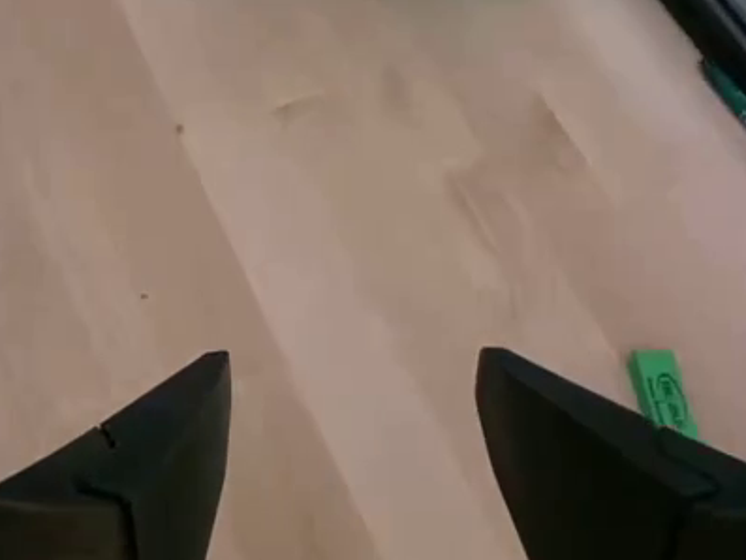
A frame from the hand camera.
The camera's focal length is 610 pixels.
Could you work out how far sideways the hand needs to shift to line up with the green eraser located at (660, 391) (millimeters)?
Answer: right: 152 millimeters
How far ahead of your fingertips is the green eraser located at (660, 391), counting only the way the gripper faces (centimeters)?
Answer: 14 centimeters
